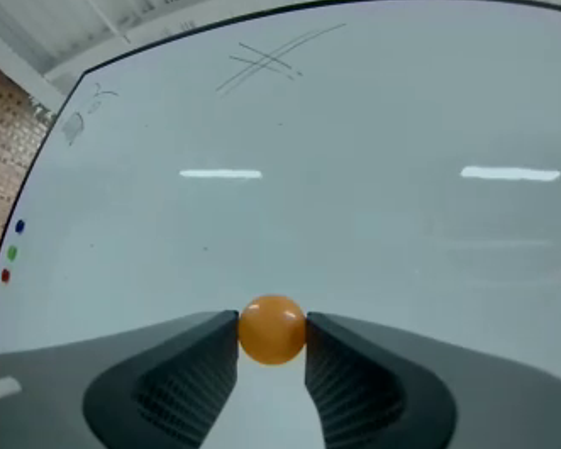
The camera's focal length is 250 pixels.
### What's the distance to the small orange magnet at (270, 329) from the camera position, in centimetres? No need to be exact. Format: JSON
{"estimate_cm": 11}

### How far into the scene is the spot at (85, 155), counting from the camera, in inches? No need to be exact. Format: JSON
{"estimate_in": 16}

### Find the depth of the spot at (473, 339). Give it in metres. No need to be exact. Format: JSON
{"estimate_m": 0.18}

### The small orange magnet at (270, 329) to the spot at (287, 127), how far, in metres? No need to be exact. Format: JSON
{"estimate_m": 0.25}

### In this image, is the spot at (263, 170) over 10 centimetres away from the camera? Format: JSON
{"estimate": true}

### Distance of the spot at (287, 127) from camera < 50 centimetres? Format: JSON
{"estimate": true}

